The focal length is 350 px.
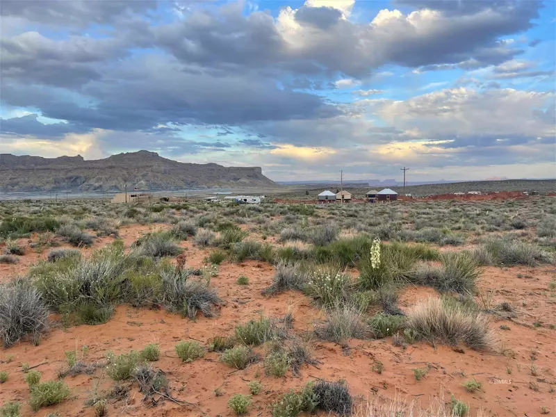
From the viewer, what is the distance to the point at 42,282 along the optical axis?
580 cm

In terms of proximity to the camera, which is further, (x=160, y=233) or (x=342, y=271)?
(x=160, y=233)

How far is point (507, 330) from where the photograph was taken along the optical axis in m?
5.32

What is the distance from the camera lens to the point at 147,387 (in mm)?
3484

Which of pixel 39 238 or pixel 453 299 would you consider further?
pixel 39 238

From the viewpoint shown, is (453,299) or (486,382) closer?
(486,382)

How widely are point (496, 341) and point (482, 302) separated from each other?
79.4 inches

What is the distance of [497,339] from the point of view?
4.66 meters

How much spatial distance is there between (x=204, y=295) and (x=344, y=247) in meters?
4.63

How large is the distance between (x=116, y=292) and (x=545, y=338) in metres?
6.74

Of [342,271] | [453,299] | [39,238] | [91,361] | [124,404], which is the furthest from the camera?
[39,238]

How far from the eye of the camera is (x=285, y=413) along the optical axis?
299 centimetres

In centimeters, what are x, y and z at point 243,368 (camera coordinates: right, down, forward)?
(-39, 181, 394)

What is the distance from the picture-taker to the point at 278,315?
5715 mm

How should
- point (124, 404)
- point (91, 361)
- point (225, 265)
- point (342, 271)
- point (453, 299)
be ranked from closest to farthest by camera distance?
point (124, 404)
point (91, 361)
point (453, 299)
point (342, 271)
point (225, 265)

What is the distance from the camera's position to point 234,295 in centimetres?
687

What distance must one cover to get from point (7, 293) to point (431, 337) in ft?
19.5

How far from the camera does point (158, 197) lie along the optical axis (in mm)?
67375

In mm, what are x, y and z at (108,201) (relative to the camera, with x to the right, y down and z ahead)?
(-27393, -1181, 56125)

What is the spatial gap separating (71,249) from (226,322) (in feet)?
24.3

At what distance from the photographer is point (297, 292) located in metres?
6.94

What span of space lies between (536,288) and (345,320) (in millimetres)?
5477

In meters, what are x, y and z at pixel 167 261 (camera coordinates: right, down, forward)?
(-2.53, 1.21, 7.92)
